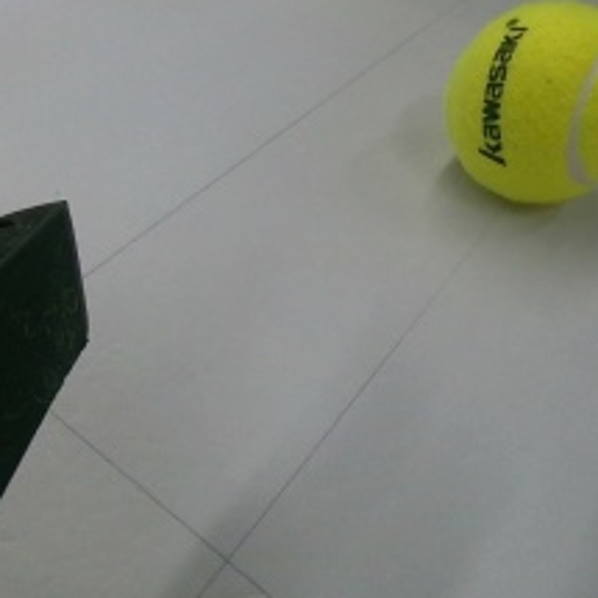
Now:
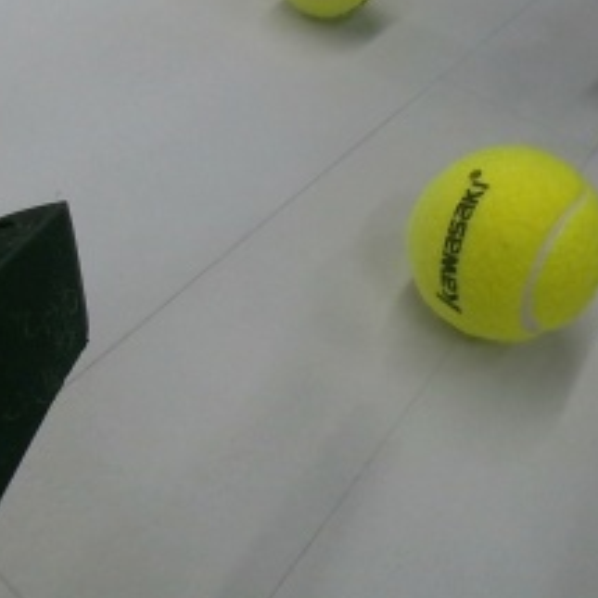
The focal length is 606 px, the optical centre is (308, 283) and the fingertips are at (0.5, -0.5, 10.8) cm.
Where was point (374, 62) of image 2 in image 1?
out of view
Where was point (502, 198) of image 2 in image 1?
[542, 37]
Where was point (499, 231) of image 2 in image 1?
[542, 66]
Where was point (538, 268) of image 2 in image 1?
[583, 101]
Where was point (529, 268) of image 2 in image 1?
[575, 102]
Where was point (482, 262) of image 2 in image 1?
[526, 101]
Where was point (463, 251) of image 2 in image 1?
[505, 94]
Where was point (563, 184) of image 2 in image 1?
out of view
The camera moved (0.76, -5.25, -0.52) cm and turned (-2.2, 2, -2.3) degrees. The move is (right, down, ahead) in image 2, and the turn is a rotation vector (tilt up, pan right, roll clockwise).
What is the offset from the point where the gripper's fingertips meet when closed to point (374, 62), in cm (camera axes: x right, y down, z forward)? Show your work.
Match in image 1: out of view, so can't triangulate
Estimated depth: about 34.6 cm
Right of the camera = (x - centre x) * depth / focal length = (374 - 308) * 34.6 / 606 = 3.8 cm
Down from the camera = (y - centre y) * depth / focal length = (62 - 283) * 34.6 / 606 = -12.6 cm
From the fingertips = (right, down, depth) - fingertips = (3.8, -12.6, 34.6) - (0.5, -0.5, 10.8) = (3.3, -12.1, 23.8) cm
Between the fingers? no
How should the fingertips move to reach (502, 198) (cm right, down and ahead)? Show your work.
Match in image 1: (542, 37)
Lens distortion: small
With the camera's turn undone = (542, 37) rotated by (2.2, -2, 2.3) degrees = (532, 22)
Disparity in y = 22 - 198 = -176 px
Pixels from centre = 22 - 283 = -261 px
Depth = (focal length * move down - pixels from centre * move ahead) / disparity = (606 * (-5.25) - (-261) * (-0.52)) / (-176) = (-3181.5 - 135.72) / (-176) = -3317.22 / (-176) = 18.8 cm
Right of the camera = (x - centre x) * depth / focal length = (502 - 308) * 18.8 / 606 = 6.0 cm
Down from the camera = (y - centre y) * depth / focal length = (198 - 283) * 18.8 / 606 = -2.6 cm
From the fingertips = (right, down, depth) - fingertips = (6.0, -2.6, 18.8) - (0.5, -0.5, 10.8) = (5.5, -2.1, 8.0) cm
Between the fingers? no
